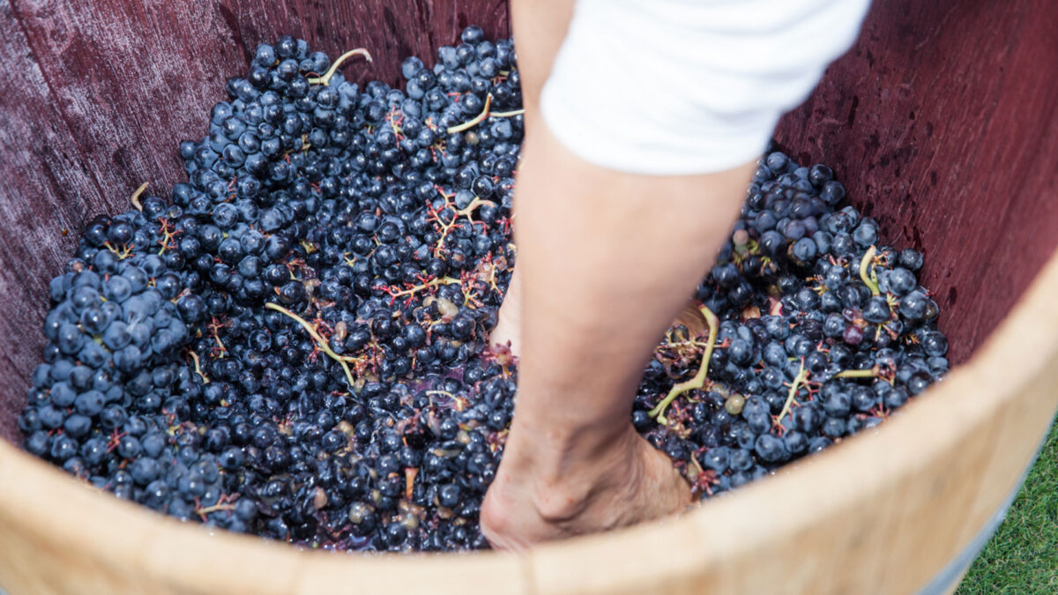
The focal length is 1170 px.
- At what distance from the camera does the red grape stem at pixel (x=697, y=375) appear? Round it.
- about 79 cm
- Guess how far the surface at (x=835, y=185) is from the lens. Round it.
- about 89 cm
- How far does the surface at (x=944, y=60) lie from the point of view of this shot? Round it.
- about 81 cm
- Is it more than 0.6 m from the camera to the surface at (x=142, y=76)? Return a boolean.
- true
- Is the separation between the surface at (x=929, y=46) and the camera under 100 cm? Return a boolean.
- true
